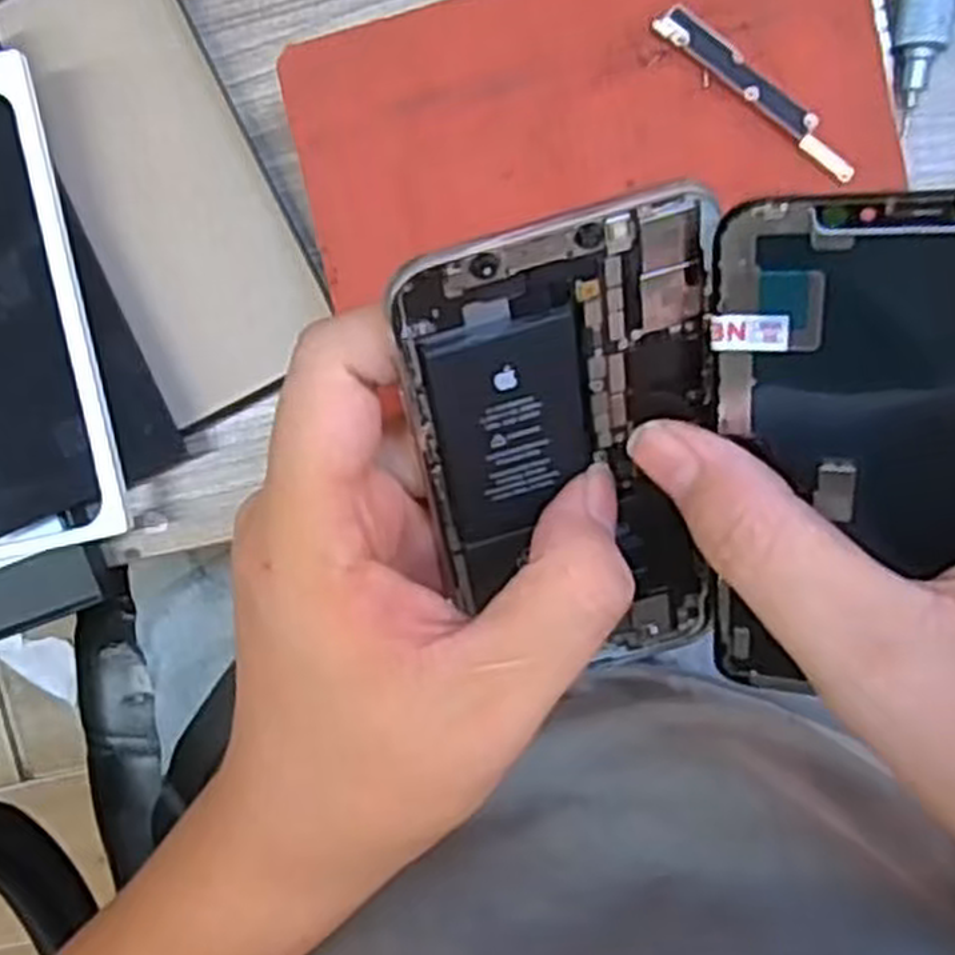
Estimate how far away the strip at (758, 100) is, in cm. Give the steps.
Edges: (660, 14), (856, 173)
Real size ≈ 6.9 cm
Apparent size = √((856 − 660)² + (173 − 14)²) = 252 px
Focal length ≈ 1010 px
Depth = focal length × real size / apparent size = 1010 × 6.9 / 252 = 27.7 cm
